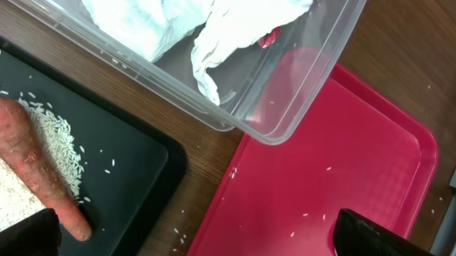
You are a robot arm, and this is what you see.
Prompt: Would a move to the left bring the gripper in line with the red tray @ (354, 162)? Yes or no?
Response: no

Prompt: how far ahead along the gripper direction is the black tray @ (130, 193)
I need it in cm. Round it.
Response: Looks like 16 cm.

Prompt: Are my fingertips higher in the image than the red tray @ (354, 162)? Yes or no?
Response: No.

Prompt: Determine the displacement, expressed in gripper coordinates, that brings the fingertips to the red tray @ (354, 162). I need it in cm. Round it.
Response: In the gripper's frame, the offset from the fingertips to the red tray @ (354, 162) is 21 cm right, 14 cm down and 24 cm forward.

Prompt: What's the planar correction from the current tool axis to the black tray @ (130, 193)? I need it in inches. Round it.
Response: It's 3 in left and 5 in down in the gripper's frame.

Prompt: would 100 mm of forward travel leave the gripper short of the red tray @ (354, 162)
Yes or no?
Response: yes

